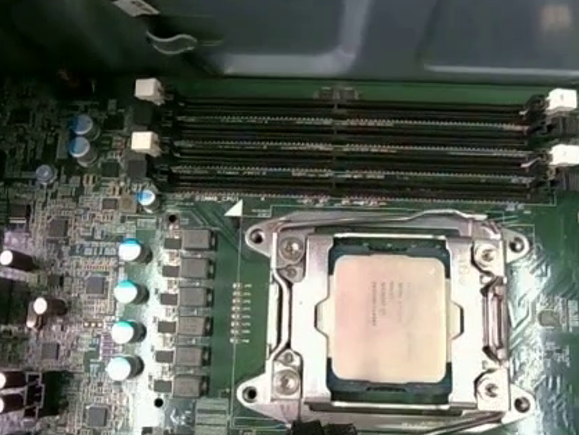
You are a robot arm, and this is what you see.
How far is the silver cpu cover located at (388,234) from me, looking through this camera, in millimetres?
around 194 millimetres
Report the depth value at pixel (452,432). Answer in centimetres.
around 18.4 centimetres
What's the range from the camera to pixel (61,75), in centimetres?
around 20.0 centimetres
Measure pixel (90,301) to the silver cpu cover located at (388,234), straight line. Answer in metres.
around 0.110 metres
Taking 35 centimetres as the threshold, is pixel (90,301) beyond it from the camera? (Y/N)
N
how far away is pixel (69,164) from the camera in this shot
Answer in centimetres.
around 20.9 centimetres
